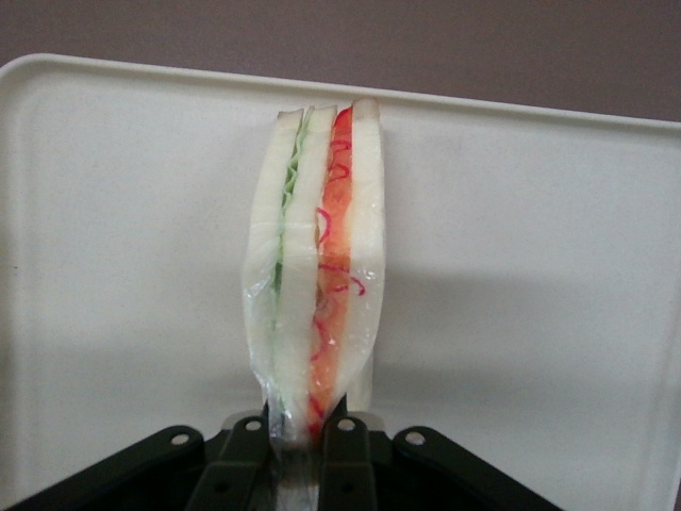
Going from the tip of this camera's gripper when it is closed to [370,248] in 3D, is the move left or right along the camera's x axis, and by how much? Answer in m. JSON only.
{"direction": "right", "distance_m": 0.022}

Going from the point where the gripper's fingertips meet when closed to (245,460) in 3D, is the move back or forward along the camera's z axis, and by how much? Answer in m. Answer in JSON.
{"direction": "back", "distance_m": 0.065}

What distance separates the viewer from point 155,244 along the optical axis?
0.214m

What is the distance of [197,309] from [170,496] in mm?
123

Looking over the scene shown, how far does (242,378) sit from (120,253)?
9.2 cm

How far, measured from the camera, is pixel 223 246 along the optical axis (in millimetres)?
215

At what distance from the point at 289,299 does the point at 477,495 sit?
0.269 feet

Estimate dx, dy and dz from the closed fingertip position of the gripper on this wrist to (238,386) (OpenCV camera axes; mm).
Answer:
(-45, 17, 63)

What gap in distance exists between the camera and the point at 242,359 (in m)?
0.224

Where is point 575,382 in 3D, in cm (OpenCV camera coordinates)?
(13.0, 6.8, 22.9)

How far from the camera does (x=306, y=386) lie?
5.48 inches

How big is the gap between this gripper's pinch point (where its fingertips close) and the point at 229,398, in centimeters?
8.5

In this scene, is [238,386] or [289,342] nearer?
[289,342]

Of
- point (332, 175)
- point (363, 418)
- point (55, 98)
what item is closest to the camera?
point (363, 418)

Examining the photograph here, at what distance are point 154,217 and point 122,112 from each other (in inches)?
2.12

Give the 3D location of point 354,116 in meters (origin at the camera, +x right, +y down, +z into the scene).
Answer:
(0.005, -0.065, 0.185)

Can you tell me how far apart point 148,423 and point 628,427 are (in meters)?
0.271

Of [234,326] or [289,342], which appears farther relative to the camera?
[234,326]

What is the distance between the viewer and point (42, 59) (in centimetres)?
19.8

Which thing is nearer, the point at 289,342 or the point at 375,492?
the point at 375,492

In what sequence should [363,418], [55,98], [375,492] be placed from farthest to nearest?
[55,98] > [363,418] > [375,492]

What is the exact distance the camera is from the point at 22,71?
19.9 centimetres

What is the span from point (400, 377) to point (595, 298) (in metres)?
0.114

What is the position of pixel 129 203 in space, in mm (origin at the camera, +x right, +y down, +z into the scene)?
(-110, -29, 211)

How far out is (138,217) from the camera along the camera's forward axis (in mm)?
212

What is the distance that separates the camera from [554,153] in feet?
0.693

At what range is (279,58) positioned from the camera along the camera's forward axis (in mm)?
204
